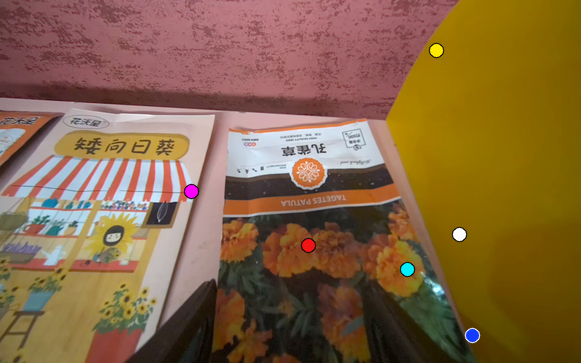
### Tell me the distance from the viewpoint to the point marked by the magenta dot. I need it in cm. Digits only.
13.1

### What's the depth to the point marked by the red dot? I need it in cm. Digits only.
11.4

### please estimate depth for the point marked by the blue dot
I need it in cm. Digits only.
9.4

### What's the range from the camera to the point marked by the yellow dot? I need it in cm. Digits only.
12.5

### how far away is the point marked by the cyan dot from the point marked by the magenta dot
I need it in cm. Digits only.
13.4

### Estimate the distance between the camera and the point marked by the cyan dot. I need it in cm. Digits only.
11.0

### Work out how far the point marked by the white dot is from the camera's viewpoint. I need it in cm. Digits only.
10.3

